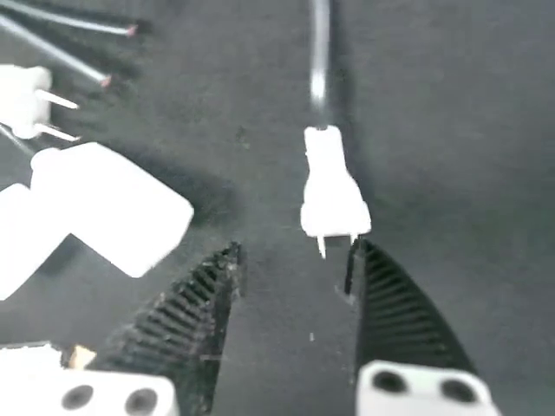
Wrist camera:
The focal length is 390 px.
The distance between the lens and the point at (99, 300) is 19.3 cm.
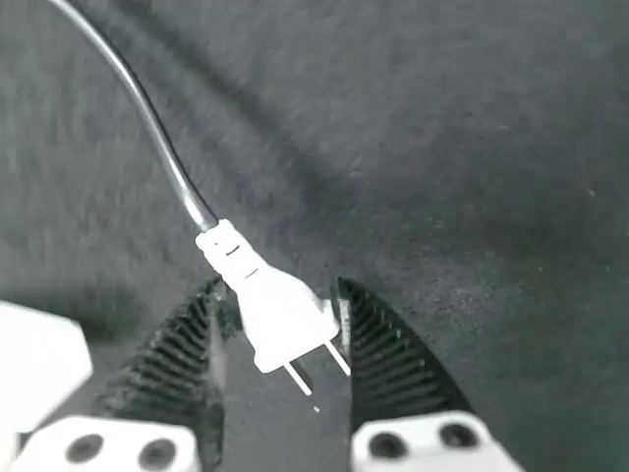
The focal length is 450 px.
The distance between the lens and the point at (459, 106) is 11.5 cm.
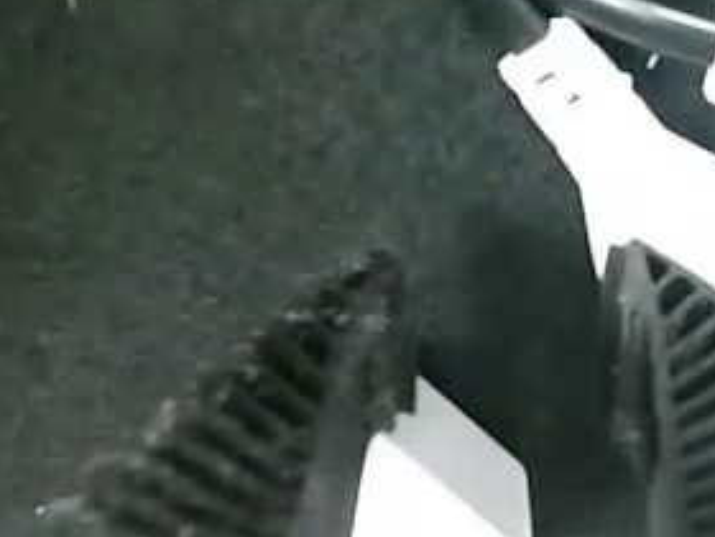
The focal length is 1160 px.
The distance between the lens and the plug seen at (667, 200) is 11.7 cm.
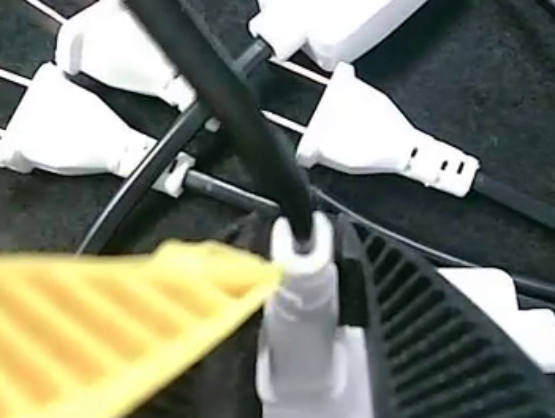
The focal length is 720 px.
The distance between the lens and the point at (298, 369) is 11.9 cm.
